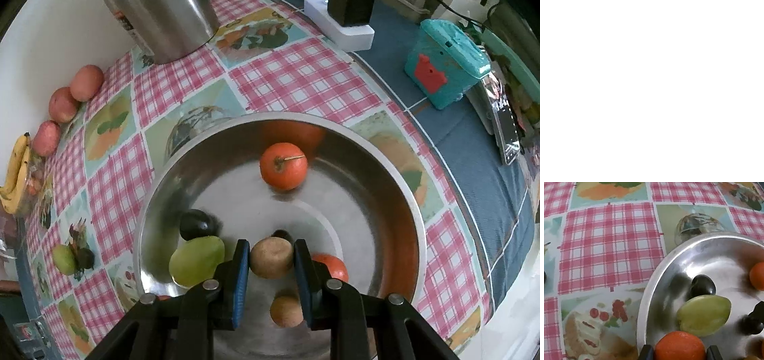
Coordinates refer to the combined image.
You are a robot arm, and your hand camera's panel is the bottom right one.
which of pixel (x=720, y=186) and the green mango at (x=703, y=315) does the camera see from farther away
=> Pixel (x=720, y=186)
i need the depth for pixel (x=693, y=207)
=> ~24.2 cm
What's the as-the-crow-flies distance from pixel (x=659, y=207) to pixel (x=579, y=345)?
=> ~19.6 cm
